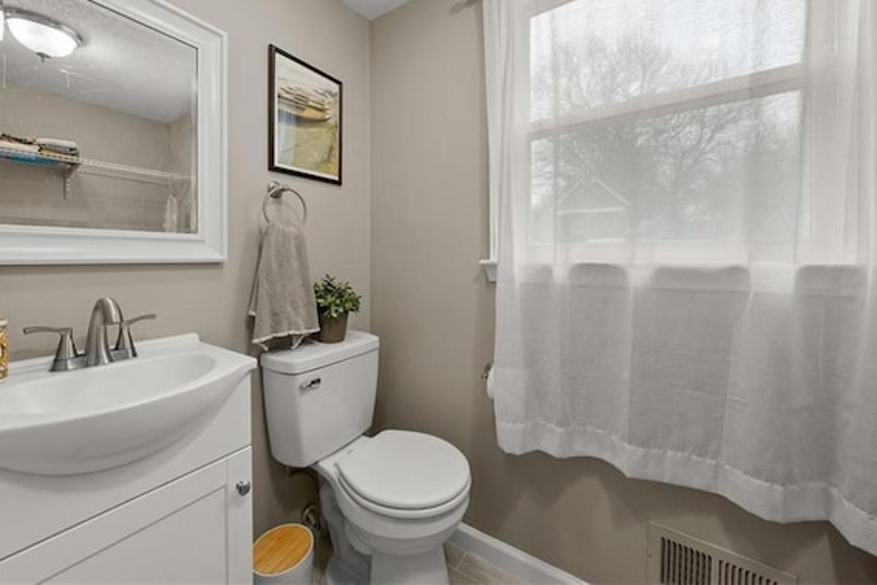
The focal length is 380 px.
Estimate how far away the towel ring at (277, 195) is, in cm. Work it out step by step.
Edge pixels: (262, 206), (307, 206)
Actual size ≈ 16.2 cm
Size in pixels = 307 - 262 = 45 px
Depth = focal length · actual size / size in pixels = 380 · 16.2 / 45 = 136.8 cm
